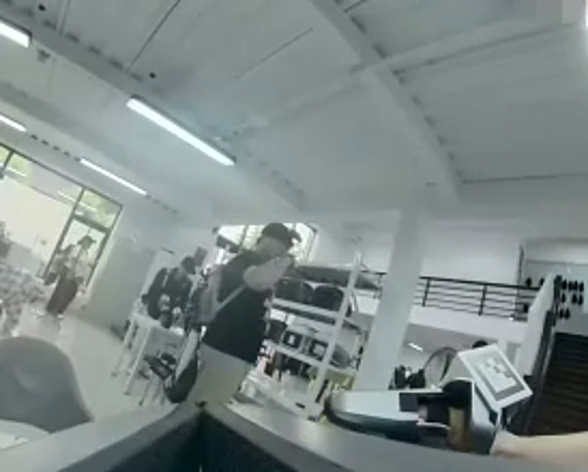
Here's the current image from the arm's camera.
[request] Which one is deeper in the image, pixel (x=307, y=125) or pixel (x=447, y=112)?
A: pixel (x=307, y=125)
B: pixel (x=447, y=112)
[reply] A
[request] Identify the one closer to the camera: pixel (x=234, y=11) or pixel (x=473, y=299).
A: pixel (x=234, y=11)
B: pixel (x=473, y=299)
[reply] A
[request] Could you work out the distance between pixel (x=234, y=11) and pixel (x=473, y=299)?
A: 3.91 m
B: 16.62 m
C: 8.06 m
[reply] C
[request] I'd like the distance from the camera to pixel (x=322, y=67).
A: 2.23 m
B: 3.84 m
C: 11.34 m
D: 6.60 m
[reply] A
